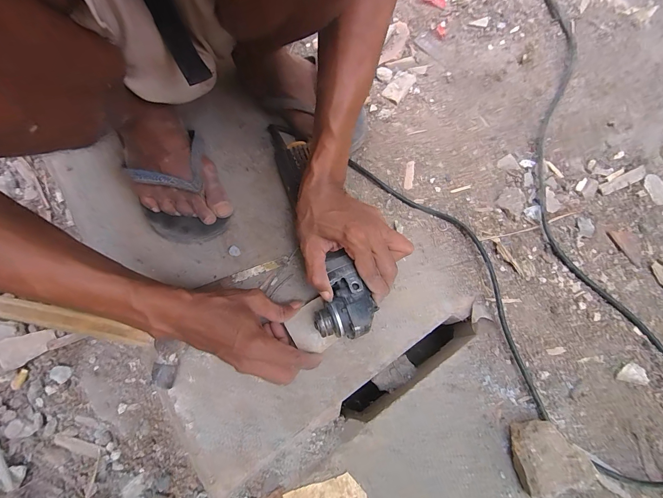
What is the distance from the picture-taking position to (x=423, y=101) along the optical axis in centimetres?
49.8

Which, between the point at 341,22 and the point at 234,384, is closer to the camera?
the point at 341,22

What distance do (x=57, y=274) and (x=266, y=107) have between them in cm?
35.6

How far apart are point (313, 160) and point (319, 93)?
6.6 centimetres

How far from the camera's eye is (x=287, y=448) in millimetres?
348

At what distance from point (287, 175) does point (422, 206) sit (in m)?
0.188

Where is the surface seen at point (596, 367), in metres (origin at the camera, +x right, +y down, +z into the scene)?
(0.306, 0.136, 0.367)

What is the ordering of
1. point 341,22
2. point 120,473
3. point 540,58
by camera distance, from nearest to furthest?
point 341,22, point 120,473, point 540,58

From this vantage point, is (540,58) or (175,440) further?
(540,58)

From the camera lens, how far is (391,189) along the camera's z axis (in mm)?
444

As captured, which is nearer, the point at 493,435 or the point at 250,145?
the point at 493,435

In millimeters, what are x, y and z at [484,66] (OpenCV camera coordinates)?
(228, -273, 477)

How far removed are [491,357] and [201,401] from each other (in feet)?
1.127

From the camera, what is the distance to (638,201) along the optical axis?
1.346ft

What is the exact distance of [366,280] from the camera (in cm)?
32.6

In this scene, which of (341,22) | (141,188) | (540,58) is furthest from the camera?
(540,58)

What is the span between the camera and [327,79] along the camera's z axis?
0.306m

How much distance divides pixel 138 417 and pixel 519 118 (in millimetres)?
632

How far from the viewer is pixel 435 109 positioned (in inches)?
19.32

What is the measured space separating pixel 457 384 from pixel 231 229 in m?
0.344

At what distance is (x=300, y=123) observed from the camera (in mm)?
449

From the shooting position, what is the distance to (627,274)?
1.298 feet

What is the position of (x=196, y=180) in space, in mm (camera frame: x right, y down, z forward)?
(-178, -91, 416)
